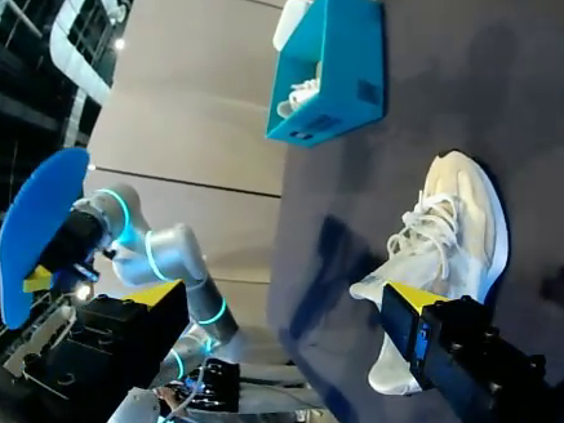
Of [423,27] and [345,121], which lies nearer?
[423,27]

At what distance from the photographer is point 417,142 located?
0.381 m

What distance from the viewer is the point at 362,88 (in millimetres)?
450

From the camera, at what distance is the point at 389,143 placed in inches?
17.72

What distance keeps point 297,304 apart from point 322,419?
6.122 feet

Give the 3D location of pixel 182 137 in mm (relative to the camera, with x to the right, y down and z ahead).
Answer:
(-658, -479, 1659)

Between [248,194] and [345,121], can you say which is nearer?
[345,121]

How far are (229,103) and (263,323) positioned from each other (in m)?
1.746

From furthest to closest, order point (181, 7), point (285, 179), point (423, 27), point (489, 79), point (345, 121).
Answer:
1. point (181, 7)
2. point (285, 179)
3. point (345, 121)
4. point (423, 27)
5. point (489, 79)

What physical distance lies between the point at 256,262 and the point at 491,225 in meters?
1.911

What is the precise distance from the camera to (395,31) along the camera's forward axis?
1.396 feet

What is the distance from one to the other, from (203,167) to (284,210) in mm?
924

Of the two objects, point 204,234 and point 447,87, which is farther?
point 204,234

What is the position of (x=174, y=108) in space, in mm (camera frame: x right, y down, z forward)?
(-740, -690, 1665)

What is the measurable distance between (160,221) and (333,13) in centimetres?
164.8

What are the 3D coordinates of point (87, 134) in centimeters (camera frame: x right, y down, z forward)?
(-463.5, -169.6, 503.7)

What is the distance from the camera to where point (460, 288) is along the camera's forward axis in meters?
0.218

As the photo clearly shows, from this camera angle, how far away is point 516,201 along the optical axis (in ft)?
0.705

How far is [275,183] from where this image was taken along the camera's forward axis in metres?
1.841

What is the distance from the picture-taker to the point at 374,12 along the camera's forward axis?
45.9 centimetres

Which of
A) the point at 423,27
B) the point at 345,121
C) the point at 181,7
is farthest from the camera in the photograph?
the point at 181,7

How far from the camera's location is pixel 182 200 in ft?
5.509

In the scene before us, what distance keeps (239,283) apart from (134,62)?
186.5cm
